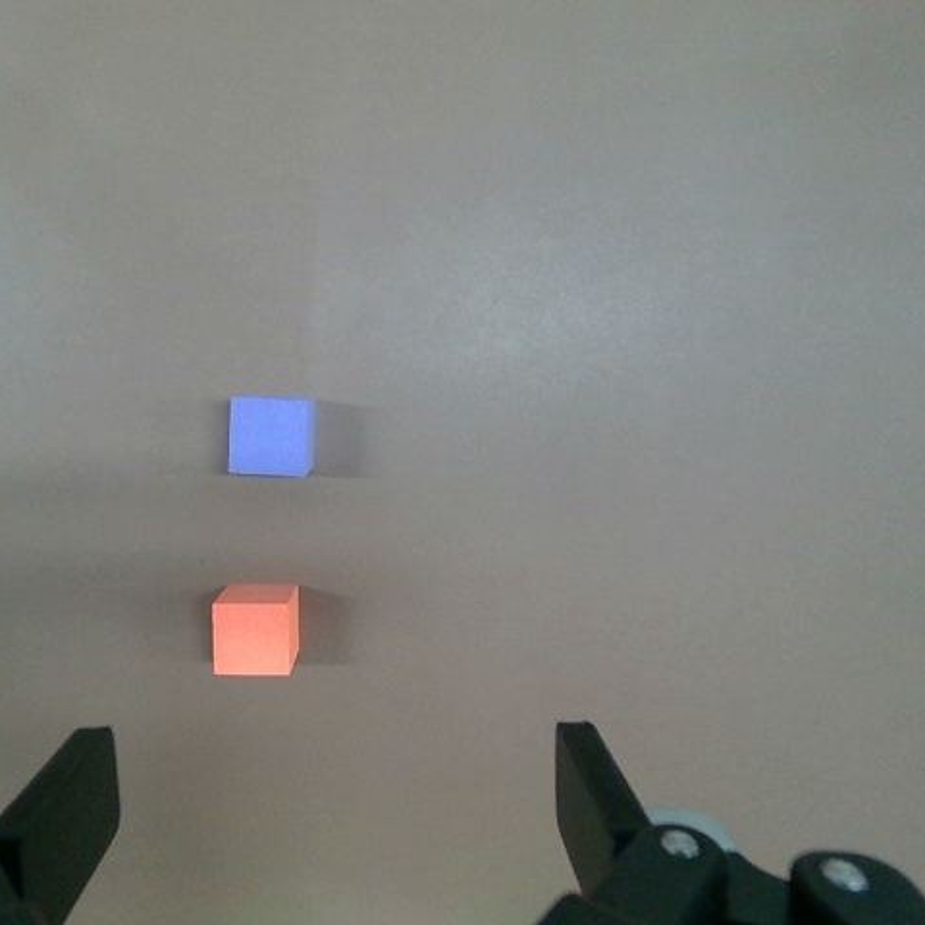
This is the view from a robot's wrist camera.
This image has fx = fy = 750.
Shift needed to aim at the sky-blue block, excluding any forward motion? Reply in plain English. -> The move is 2.9 inches left and 1.6 inches up.
How deep is the sky-blue block relative to the fingertips, in the gripper's pointing direction? Reply in plain English. -> Approx. 16.7 inches.
